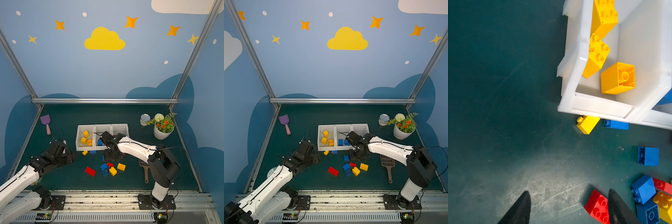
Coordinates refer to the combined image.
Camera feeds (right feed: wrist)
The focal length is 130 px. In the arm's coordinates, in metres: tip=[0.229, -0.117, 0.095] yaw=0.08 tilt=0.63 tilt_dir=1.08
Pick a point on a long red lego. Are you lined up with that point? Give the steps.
Long red lego: pixel (597, 206)
Spot straight below the gripper: (545, 162)
Offset right in the image ≈ 0.074 m
Offset up in the image ≈ -0.063 m
Image right, in the arm's axes = (cos(yaw), sin(yaw)) = (cos(0.08), sin(0.08)) = (0.997, 0.080)
Image up, in the arm's axes = (-sin(yaw), cos(yaw)) = (-0.080, 0.997)
Move = offset right · image right + offset up · image up = 0.074 · (0.997, 0.080) + (-0.063) · (-0.080, 0.997) = (0.079, -0.057) m
Target = tip + move = (0.229, -0.117) + (0.079, -0.057) = (0.308, -0.174) m
Distance to move = √(0.079² + (-0.057)²) = 0.097 m
Lined up (within 0.02 m)? 0.097 ≥ 0.02, so no
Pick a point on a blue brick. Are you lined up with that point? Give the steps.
Blue brick: pixel (616, 124)
Spot straight below the gripper: (545, 162)
Offset right in the image ≈ 0.113 m
Offset up in the image ≈ 0.049 m
Image right, in the arm's axes = (cos(yaw), sin(yaw)) = (cos(0.08), sin(0.08)) = (0.997, 0.080)
Image up, in the arm's axes = (-sin(yaw), cos(yaw)) = (-0.080, 0.997)
Move = offset right · image right + offset up · image up = 0.113 · (0.997, 0.080) + 0.049 · (-0.080, 0.997) = (0.109, 0.058) m
Target = tip + move = (0.229, -0.117) + (0.109, 0.058) = (0.338, -0.059) m
Distance to move = √(0.109² + 0.058²) = 0.123 m
Lined up (within 0.02 m)? 0.123 ≥ 0.02, so no
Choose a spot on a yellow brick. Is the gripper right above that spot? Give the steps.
Yellow brick: pixel (587, 124)
Spot straight below the gripper: (545, 162)
Offset right in the image ≈ 0.059 m
Offset up in the image ≈ 0.049 m
Image right, in the arm's axes = (cos(yaw), sin(yaw)) = (cos(0.08), sin(0.08)) = (0.997, 0.080)
Image up, in the arm's axes = (-sin(yaw), cos(yaw)) = (-0.080, 0.997)
Move = offset right · image right + offset up · image up = 0.059 · (0.997, 0.080) + 0.049 · (-0.080, 0.997) = (0.055, 0.054) m
Target = tip + move = (0.229, -0.117) + (0.055, 0.054) = (0.284, -0.063) m
Distance to move = √(0.055² + 0.054²) = 0.077 m
Lined up (within 0.02 m)? 0.077 ≥ 0.02, so no
